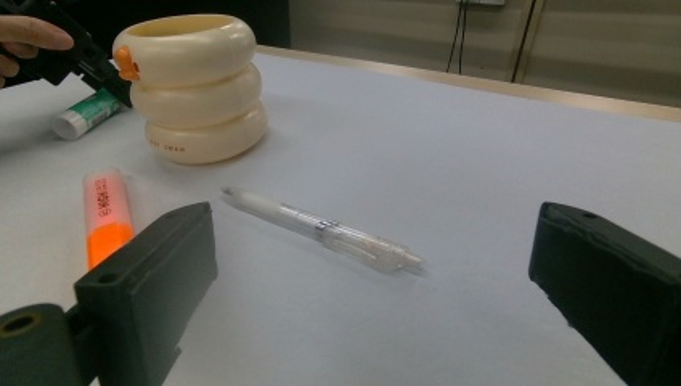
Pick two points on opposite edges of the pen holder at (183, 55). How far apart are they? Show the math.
Real size ≈ 9.4 cm
Edge pixels: (132, 99), (260, 78)
Size in pixels = sqrt((260 - 132)^2 + (99 - 78)^2) = 130 px
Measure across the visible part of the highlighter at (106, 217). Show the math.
Real size ≈ 2.7 cm
Edge pixels: (85, 218), (128, 216)
Size in pixels = sqrt((128 - 85)^2 + (218 - 216)^2) = 43 px
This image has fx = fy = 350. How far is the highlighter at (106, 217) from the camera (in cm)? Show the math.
Depth = focal length * real size / size in pixels = 350 * 2.7 / 43 = 22.0 cm
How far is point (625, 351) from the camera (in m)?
0.069
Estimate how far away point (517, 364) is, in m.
0.148
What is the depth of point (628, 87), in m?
1.224
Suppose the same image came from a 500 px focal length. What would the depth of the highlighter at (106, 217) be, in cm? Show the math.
Depth = focal length * real size / size in pixels = 500 * 2.7 / 43 = 31.4 cm
